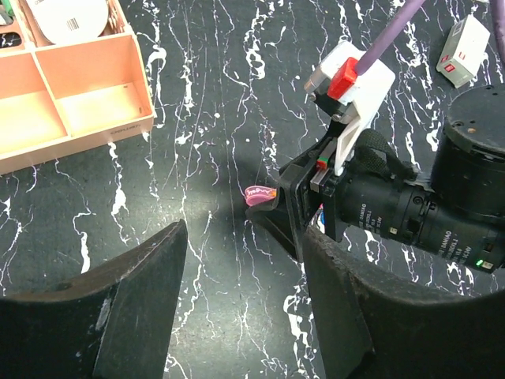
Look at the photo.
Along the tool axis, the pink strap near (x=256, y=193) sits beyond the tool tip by 15.1 centimeters.
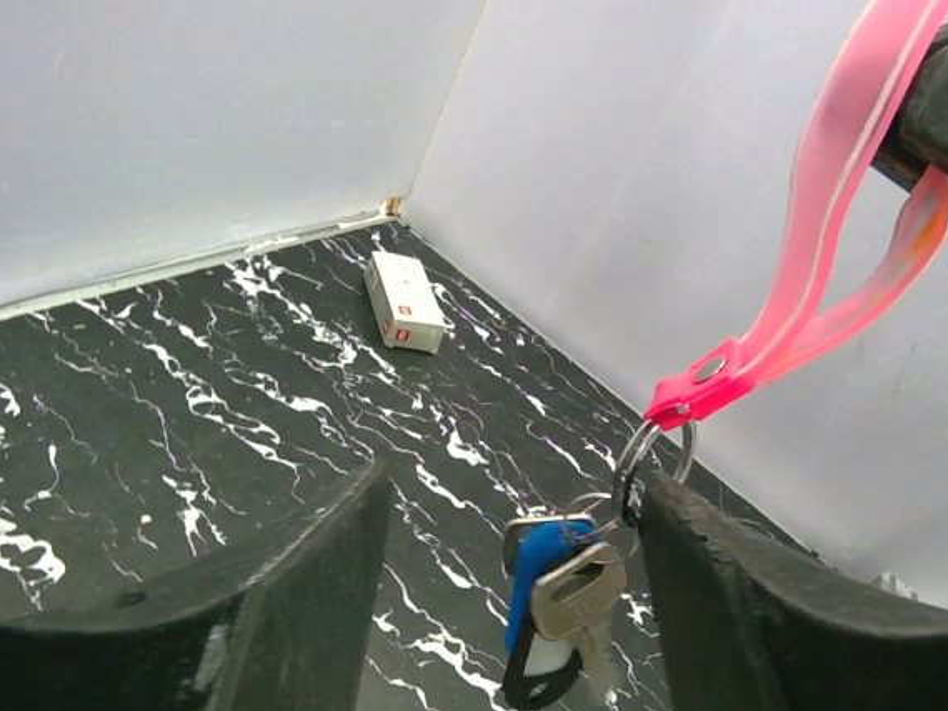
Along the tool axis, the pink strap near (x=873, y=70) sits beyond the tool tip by 2.2 centimeters.
